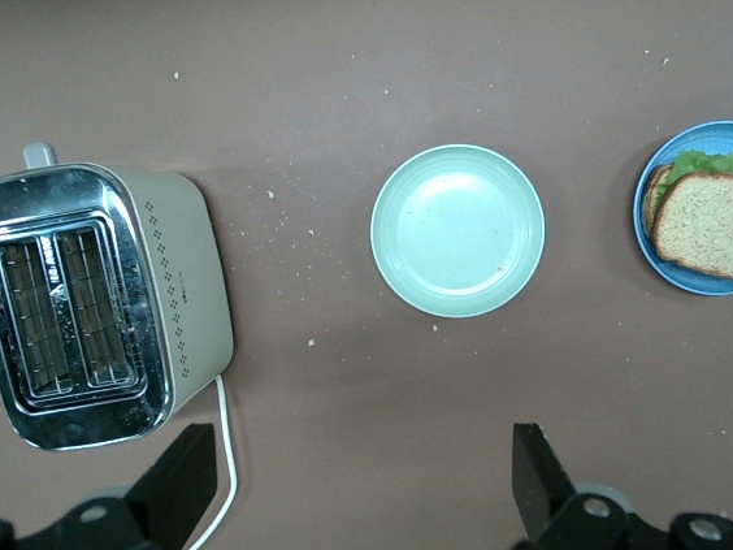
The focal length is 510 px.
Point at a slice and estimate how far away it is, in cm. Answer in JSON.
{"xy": [724, 225], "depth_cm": 53.5}
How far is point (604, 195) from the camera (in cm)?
59.6
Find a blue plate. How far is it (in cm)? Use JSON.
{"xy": [459, 212], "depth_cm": 59.3}
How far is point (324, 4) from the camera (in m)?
0.58
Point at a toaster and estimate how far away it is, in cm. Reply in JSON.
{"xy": [103, 308], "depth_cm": 46.1}
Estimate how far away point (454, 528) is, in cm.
63.3
